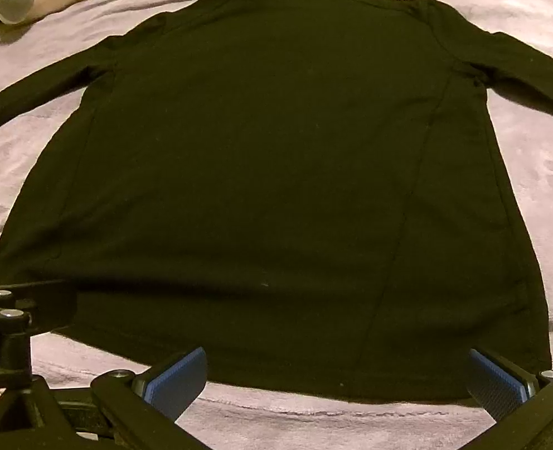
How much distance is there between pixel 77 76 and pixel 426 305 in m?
0.478

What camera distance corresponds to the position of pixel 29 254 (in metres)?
0.324

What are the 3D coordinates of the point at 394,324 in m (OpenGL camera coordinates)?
(0.074, -0.063, -0.249)

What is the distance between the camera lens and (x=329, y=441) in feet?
0.739

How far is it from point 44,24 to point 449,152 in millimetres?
782

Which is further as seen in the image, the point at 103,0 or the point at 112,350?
the point at 103,0

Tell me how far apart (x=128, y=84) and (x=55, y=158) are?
0.122 m

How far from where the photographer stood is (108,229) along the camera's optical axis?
1.045 ft

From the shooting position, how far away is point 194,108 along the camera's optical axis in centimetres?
39.0

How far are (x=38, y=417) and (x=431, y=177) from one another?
0.988 ft

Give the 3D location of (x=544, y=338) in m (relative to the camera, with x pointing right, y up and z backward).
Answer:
(0.166, -0.070, -0.214)

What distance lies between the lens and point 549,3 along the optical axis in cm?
51.3

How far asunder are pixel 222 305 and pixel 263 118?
17.8 cm

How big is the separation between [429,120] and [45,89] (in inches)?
18.25

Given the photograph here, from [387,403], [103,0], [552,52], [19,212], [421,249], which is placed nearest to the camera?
[387,403]

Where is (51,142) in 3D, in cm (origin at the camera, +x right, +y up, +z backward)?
(-24.6, 9.1, -39.9)

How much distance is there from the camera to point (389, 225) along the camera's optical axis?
287 millimetres

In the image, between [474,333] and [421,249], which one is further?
[421,249]

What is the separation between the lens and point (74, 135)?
0.394m

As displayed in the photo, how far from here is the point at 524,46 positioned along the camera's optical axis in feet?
1.386

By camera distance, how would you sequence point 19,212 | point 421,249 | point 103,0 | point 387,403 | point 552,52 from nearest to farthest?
point 387,403 < point 421,249 < point 19,212 < point 552,52 < point 103,0

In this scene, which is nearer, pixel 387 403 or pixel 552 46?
pixel 387 403

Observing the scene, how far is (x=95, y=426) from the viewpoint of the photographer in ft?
0.267
